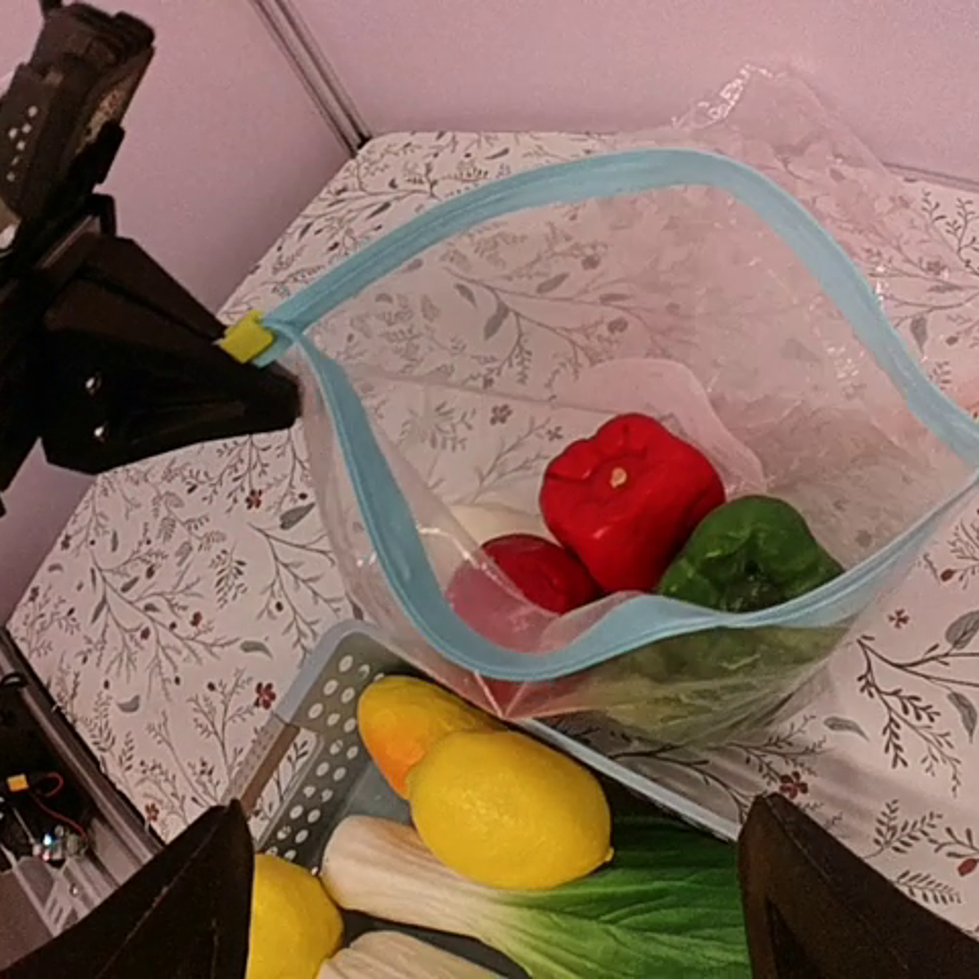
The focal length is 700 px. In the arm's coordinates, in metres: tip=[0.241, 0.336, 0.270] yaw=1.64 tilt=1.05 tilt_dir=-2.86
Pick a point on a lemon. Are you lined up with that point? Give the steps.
Lemon: at (512, 814)
Spot straight below the gripper: (668, 856)
Offset right in the picture ≈ -0.051 m
Offset up in the picture ≈ 0.020 m
Picture right, in the arm's axes = (cos(yaw), sin(yaw)) = (cos(1.64), sin(1.64)) = (-0.069, 0.998)
Picture up, in the arm's axes = (-sin(yaw), cos(yaw)) = (-0.998, -0.069)
Move = offset right × picture right + offset up × picture up = -0.051 × (-0.069, 0.998) + 0.020 × (-0.998, -0.069) = (-0.016, -0.052) m
New position = tip + move = (0.241, 0.336) + (-0.016, -0.052) = (0.225, 0.284) m
Length of the move = √((-0.016)² + (-0.052)²) = 0.054 m
Lined up (within 0.02 m)? 0.054 ≥ 0.02, so no
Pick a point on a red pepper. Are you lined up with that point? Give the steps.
Red pepper: at (627, 494)
Spot straight below the gripper: (668, 856)
Offset right in the picture ≈ 0.008 m (measured in the arm's xy plane; from this camera angle, the point appears left of the landing spot)
Offset up in the picture ≈ 0.134 m
Picture right, in the arm's axes = (cos(yaw), sin(yaw)) = (cos(1.64), sin(1.64)) = (-0.069, 0.998)
Picture up, in the arm's axes = (-sin(yaw), cos(yaw)) = (-0.998, -0.069)
Move = offset right × picture right + offset up × picture up = 0.008 × (-0.069, 0.998) + 0.134 × (-0.998, -0.069) = (-0.134, -0.001) m
New position = tip + move = (0.241, 0.336) + (-0.134, -0.001) = (0.107, 0.335) m
Length of the move = √((-0.134)² + (-0.001)²) = 0.134 m
Lined up (within 0.02 m)? 0.134 ≥ 0.02, so no
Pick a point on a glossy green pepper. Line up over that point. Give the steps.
Glossy green pepper: at (753, 555)
Spot straight below the gripper: (668, 856)
Offset right in the picture ≈ 0.051 m
Offset up in the picture ≈ 0.095 m
Picture right, in the arm's axes = (cos(yaw), sin(yaw)) = (cos(1.64), sin(1.64)) = (-0.069, 0.998)
Picture up, in the arm's axes = (-sin(yaw), cos(yaw)) = (-0.998, -0.069)
Move = offset right × picture right + offset up × picture up = 0.051 × (-0.069, 0.998) + 0.095 × (-0.998, -0.069) = (-0.098, 0.044) m
New position = tip + move = (0.241, 0.336) + (-0.098, 0.044) = (0.143, 0.380) m
Length of the move = √((-0.098)² + 0.044²) = 0.107 m
Lined up before moving (within 0.02 m)? 0.107 ≥ 0.02, so no
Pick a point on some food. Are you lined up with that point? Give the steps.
Food: at (404, 712)
Spot straight below the gripper: (668, 856)
Offset right in the picture ≈ -0.119 m
Offset up in the picture ≈ 0.076 m
Picture right, in the arm's axes = (cos(yaw), sin(yaw)) = (cos(1.64), sin(1.64)) = (-0.069, 0.998)
Picture up, in the arm's axes = (-sin(yaw), cos(yaw)) = (-0.998, -0.069)
Move = offset right × picture right + offset up × picture up = -0.119 × (-0.069, 0.998) + 0.076 × (-0.998, -0.069) = (-0.068, -0.124) m
New position = tip + move = (0.241, 0.336) + (-0.068, -0.124) = (0.173, 0.212) m
Length of the move = √((-0.068)² + (-0.124)²) = 0.141 m
Lined up (within 0.02 m)? 0.141 ≥ 0.02, so no
